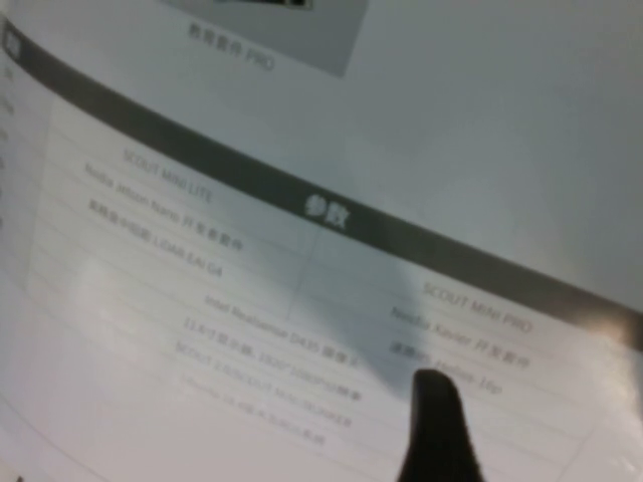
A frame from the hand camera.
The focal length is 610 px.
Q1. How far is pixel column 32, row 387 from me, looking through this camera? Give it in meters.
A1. Around 0.196 meters.

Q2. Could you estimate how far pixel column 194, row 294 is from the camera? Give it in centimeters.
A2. It's about 15.8 centimeters away.

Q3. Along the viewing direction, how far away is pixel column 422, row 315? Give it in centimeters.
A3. The camera is 13.8 centimeters from pixel column 422, row 315.

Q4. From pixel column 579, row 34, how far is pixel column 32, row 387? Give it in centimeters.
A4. Around 18.2 centimeters, point to point.

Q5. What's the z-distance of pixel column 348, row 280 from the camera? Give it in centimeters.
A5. Roughly 14.1 centimeters.

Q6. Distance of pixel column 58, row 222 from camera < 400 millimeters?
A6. yes

